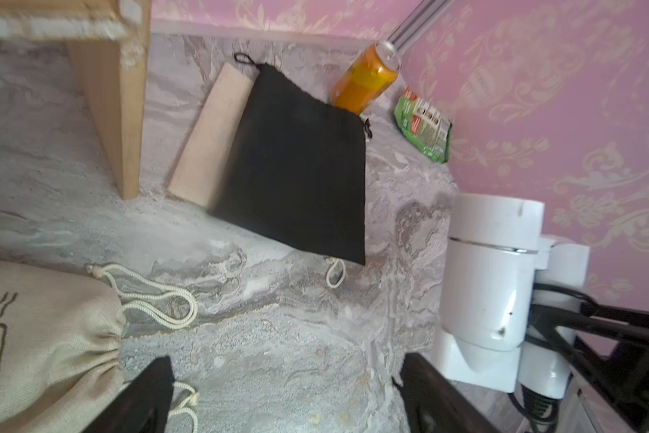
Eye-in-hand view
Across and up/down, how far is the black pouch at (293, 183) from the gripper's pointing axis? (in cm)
0.7 centimeters to the right; 6.4 centimeters down

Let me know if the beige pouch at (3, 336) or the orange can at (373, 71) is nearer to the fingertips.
The beige pouch

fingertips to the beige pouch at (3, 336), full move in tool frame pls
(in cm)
18.1 centimeters to the left; 6.4 centimeters down; 6.5 centimeters forward

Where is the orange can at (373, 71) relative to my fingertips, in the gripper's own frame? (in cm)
12.5 centimeters to the right; 6.1 centimeters up; 40.0 centimeters forward

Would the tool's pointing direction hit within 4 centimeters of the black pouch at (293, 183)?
No

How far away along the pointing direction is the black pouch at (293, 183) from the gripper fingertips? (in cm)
29.7 centimeters

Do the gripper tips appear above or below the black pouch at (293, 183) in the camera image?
Below

